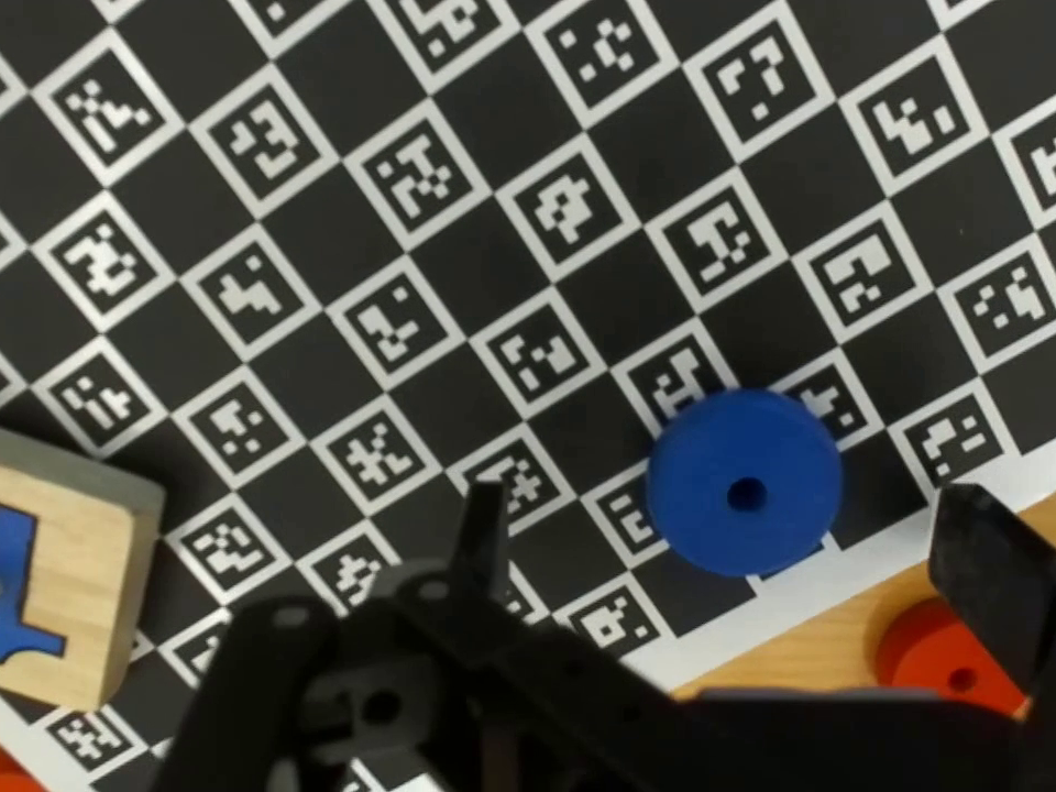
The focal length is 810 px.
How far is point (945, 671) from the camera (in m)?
0.194
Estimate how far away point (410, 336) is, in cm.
15.7
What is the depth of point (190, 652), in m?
0.181
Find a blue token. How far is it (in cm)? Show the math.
Position in the image: (745, 433)
Edge pixels: (645, 483), (843, 483)
Apparent span = 843 − 645 = 198 px
Actual span ≈ 3.8 cm
Depth = focal length × actual span / apparent span = 810 × 3.8 / 198 = 15.5 cm
